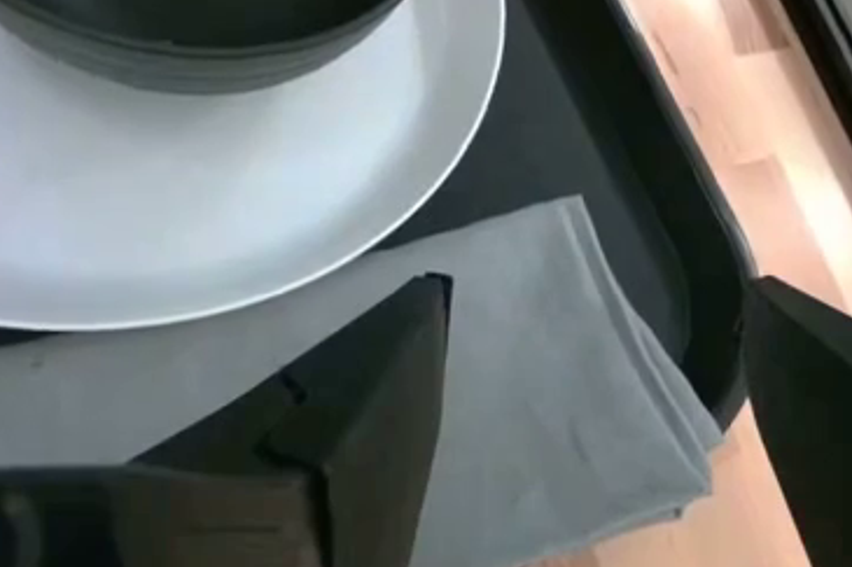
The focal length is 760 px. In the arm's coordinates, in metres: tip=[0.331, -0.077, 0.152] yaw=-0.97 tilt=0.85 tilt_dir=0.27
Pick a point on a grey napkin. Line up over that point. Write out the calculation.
Grey napkin: at (533, 374)
Where the gripper would land: (399, 438)
Offset right in the picture ~ 0.041 m
Offset up in the picture ~ 0.021 m
Picture right, in the arm's axes = (cos(yaw), sin(yaw)) = (cos(-0.97), sin(-0.97)) = (0.565, -0.825)
Picture up, in the arm's axes = (-sin(yaw), cos(yaw)) = (0.825, 0.565)
Move = offset right * picture right + offset up * picture up = 0.041 * (0.565, -0.825) + 0.021 * (0.825, 0.565) = (0.040, -0.022) m
Goal = tip + move = (0.331, -0.077) + (0.040, -0.022) = (0.371, -0.099) m
Distance to move = sqrt(0.040**2 + (-0.022)**2) = 0.046 m
Already lined up (within 0.02 m)? 0.046 >= 0.02, so no
